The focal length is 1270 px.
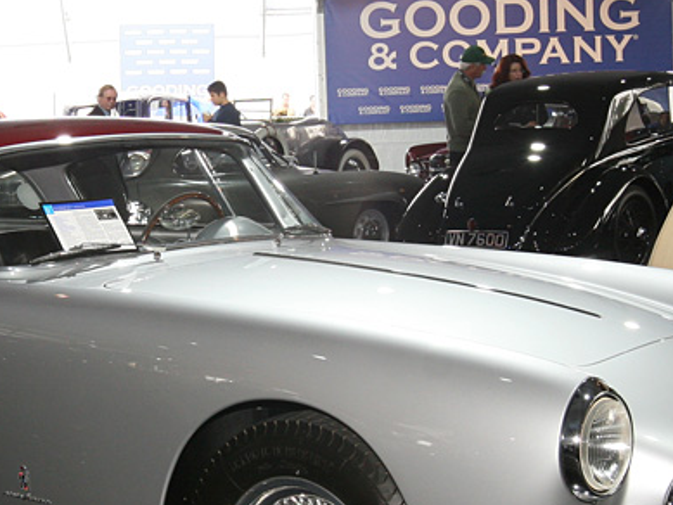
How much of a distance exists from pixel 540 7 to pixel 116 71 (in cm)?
735

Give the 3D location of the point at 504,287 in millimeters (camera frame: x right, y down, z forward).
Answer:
(406, 88, 3166)

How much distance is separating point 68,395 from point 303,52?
18190 millimetres

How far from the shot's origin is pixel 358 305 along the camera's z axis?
287 cm

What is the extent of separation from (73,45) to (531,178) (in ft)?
47.8

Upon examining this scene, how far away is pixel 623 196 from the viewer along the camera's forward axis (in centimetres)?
727

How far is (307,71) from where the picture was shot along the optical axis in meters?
21.2

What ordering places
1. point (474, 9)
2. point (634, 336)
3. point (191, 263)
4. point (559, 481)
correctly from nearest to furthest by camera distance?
point (559, 481), point (634, 336), point (191, 263), point (474, 9)

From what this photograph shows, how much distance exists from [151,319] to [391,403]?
652 millimetres

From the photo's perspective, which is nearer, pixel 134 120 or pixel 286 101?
pixel 134 120

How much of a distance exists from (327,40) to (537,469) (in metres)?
14.1

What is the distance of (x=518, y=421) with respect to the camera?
2.42 meters

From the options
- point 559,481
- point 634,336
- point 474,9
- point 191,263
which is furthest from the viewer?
point 474,9

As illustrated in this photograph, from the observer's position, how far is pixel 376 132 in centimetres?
1627

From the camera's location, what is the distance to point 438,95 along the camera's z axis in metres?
16.3

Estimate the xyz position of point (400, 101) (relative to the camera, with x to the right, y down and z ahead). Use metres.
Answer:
(0.79, -1.91, 16.28)

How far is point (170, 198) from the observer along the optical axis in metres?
3.79

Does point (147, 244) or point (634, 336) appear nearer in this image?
point (634, 336)

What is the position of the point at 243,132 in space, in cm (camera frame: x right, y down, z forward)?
(-32, -41, 429)

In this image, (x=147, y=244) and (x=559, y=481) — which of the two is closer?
(x=559, y=481)

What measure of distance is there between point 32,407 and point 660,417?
1.42m

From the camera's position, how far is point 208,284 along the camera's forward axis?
3.07m

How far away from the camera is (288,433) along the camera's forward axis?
2.62 m
